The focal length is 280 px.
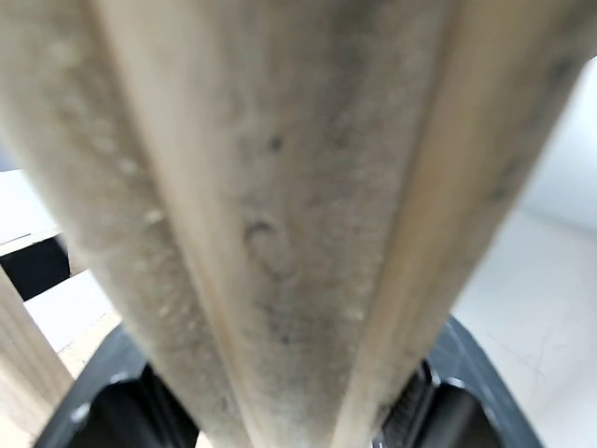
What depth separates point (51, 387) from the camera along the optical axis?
0.406ft

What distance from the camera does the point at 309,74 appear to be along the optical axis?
0.109 feet

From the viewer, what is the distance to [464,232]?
42mm

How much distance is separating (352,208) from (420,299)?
0.80 inches

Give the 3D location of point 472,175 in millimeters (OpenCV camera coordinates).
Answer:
(24, -9, 38)

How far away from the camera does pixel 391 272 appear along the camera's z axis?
0.141 feet

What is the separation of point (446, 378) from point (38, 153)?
2.91 inches

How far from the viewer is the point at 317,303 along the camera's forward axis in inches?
1.77

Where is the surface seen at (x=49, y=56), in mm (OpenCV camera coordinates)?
(-29, -21, 32)

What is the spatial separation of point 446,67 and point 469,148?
0.010 m

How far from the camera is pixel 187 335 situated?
0.050 meters

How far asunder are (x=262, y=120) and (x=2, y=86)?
3.1 centimetres

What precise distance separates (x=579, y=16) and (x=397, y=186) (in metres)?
0.027

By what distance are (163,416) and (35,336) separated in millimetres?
92

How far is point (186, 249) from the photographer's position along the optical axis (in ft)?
0.138

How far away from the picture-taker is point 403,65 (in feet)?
0.109

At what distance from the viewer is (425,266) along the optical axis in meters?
0.044

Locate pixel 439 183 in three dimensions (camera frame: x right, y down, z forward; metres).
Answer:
(0.019, -0.008, 0.039)
